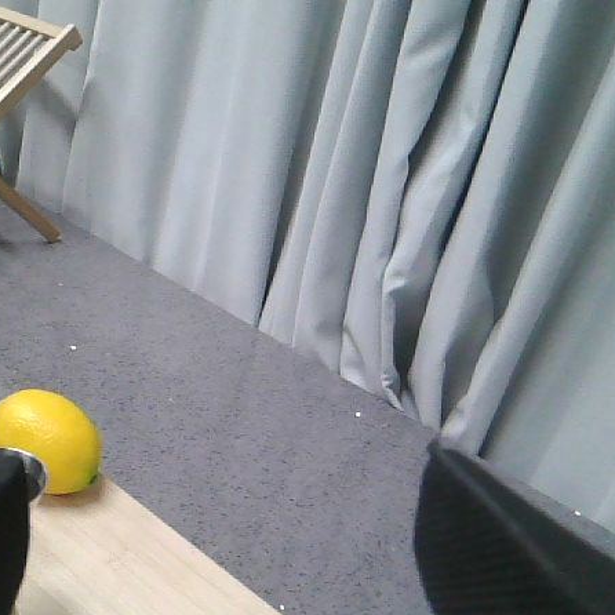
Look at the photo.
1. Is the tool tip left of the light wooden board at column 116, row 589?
no
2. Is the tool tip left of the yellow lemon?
no
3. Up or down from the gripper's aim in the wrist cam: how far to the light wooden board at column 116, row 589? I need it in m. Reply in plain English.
Should be 0.239 meters down.
